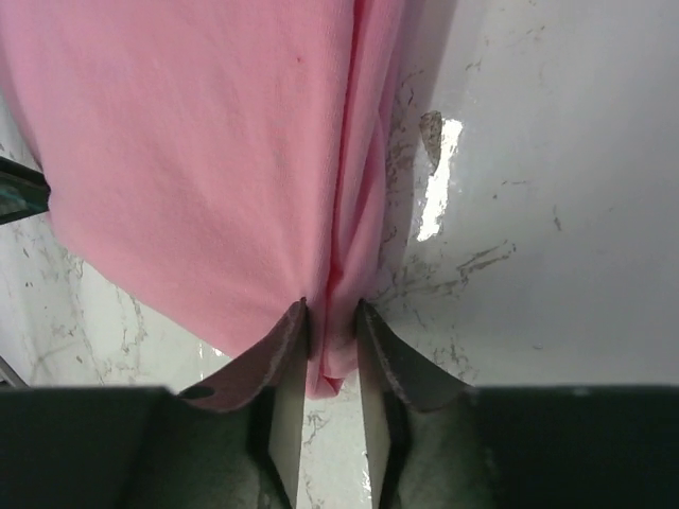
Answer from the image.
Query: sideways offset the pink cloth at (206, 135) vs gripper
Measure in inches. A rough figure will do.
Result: About 2 inches left.
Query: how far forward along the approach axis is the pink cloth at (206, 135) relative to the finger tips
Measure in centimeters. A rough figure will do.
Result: 6 centimeters more.
